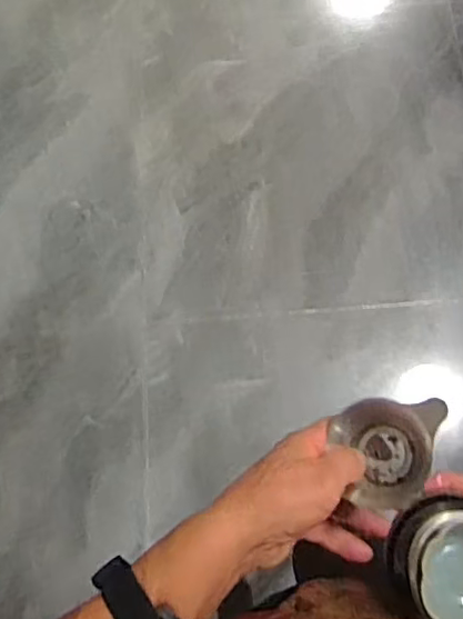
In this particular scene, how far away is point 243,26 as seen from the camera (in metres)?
1.608

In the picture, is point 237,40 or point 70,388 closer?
point 70,388

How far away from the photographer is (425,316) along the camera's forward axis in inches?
56.12

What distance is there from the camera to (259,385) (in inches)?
55.18

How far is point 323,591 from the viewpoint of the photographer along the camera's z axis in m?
0.469

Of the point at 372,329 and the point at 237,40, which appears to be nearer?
the point at 372,329

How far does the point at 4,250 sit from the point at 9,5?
2.318 feet

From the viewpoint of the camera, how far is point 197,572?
0.400 metres

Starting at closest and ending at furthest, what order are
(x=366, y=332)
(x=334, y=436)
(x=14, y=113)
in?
(x=334, y=436) < (x=366, y=332) < (x=14, y=113)

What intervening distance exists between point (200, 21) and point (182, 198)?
0.499 metres

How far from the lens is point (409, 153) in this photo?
1.548m

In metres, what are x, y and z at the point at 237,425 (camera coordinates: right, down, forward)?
(0.013, 0.240, 1.379)

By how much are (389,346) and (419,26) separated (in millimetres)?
844

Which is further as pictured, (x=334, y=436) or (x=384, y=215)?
(x=384, y=215)

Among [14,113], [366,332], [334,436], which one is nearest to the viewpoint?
[334,436]

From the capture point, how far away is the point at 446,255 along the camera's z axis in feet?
4.812

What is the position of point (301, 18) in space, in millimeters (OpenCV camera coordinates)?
(180, -750, 1601)

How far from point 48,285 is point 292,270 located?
0.552m

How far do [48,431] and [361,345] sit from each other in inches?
27.05

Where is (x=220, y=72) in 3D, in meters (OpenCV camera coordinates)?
(-0.028, -0.597, 1.584)

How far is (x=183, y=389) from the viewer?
4.604ft

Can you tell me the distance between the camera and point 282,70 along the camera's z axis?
62.05 inches

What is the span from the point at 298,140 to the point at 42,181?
2.038ft
